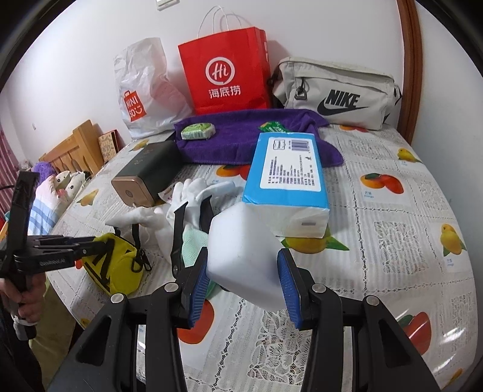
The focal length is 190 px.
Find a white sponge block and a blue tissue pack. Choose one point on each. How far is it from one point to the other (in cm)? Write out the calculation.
White sponge block: at (244, 248), depth: about 9.4 cm
Blue tissue pack: at (286, 192), depth: about 18.2 cm
Difference in the image plane: about 5.4 cm
Depth difference = 18.2 - 9.4 = 8.8 cm
Total distance = sqrt(difference in the image plane^2 + depth difference^2) = sqrt(5.4^2 + 8.8^2) = 10.3 cm
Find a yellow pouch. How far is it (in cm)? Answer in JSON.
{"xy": [116, 271], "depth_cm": 17.0}
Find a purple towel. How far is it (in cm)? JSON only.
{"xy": [234, 138], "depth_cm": 40.1}
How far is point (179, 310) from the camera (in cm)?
6.4
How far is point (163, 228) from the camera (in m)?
0.229
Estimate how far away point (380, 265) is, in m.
0.159
